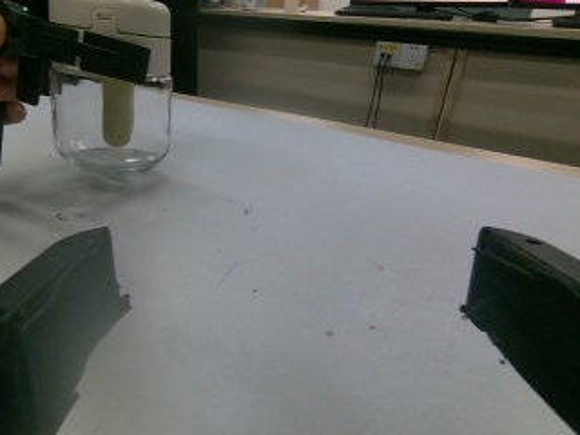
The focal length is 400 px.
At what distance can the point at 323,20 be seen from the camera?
1449 mm

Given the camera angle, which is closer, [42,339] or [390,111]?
[42,339]

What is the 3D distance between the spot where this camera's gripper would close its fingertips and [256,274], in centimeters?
11.7

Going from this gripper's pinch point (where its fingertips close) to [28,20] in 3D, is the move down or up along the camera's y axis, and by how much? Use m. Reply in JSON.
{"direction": "up", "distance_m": 0.111}

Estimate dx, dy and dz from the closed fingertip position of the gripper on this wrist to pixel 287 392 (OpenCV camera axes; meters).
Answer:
(-0.001, 0.065, 0.048)

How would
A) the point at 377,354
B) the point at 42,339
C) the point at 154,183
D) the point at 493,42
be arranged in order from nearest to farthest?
the point at 42,339 → the point at 377,354 → the point at 154,183 → the point at 493,42

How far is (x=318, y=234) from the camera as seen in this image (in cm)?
26.7

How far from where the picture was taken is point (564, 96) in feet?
4.226

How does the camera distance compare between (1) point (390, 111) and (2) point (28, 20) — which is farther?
(1) point (390, 111)

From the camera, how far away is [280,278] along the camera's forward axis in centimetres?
22.4

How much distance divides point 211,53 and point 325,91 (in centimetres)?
53.0

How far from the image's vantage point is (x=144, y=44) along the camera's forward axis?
0.857 ft

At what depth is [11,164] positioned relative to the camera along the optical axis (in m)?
0.332

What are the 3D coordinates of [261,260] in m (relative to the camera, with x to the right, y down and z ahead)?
(-0.017, 0.026, 0.237)

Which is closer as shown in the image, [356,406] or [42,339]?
[42,339]

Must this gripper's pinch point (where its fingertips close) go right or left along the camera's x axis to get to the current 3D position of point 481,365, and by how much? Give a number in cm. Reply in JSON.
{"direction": "right", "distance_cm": 8.5}

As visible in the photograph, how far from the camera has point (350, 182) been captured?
342mm

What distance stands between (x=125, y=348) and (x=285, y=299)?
0.082m

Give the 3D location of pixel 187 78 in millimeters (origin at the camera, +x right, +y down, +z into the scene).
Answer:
(-416, -563, 1568)

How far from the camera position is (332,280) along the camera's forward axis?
0.741 feet

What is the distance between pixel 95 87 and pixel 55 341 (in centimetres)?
24.2

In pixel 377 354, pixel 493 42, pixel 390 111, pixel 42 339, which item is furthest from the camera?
pixel 390 111

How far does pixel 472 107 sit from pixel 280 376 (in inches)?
57.86

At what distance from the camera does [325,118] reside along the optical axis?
5.250ft

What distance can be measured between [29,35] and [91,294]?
195 millimetres

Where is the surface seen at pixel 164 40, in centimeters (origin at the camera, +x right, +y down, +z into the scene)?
(-8.9, -12.5, 27.1)

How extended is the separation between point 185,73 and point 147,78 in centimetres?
141.0
